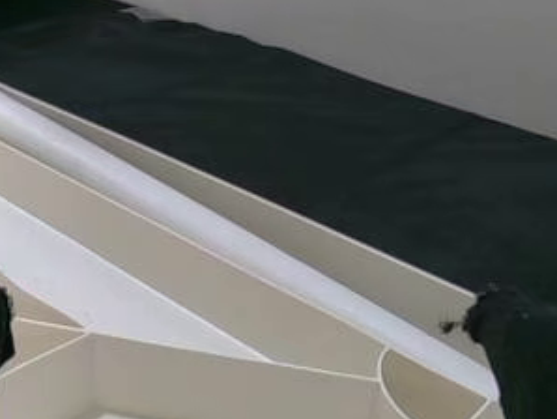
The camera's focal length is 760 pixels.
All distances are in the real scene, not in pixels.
- the spot at (357, 8) to the spot at (19, 259) dist: 16.1 inches
- measured depth of the spot at (357, 8): 25.8 inches
- nearer of the spot at (70, 360) and the spot at (404, 143): the spot at (70, 360)
- the spot at (227, 386) depth estimate: 10.5 inches
- the spot at (19, 259) camera range: 13.7 inches
